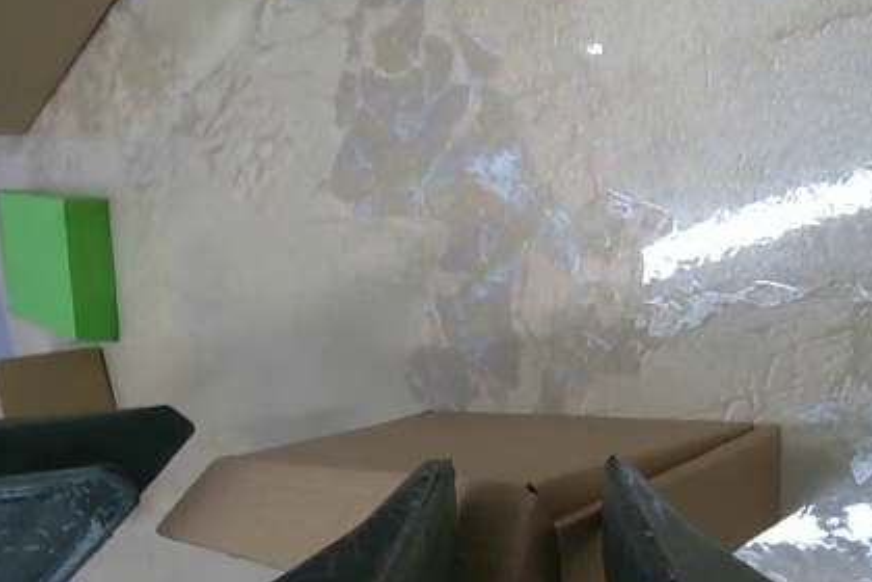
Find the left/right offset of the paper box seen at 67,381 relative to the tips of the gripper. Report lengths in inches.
11.1 inches to the left
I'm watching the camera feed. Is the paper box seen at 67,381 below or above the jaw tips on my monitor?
above
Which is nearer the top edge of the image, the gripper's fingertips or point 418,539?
the gripper's fingertips
